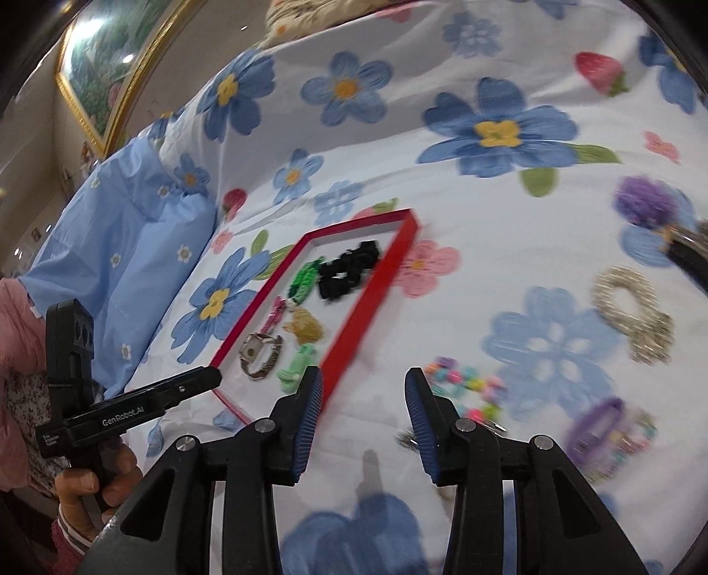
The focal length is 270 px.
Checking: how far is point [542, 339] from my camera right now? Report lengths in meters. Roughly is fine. 0.16 meters
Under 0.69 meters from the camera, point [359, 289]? Yes
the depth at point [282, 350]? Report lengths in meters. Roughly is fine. 0.31 meters
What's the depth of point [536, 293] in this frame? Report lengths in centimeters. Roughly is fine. 19 centimeters
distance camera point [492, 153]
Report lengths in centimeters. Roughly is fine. 33 centimeters
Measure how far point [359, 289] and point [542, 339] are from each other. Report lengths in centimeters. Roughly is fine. 20 centimeters
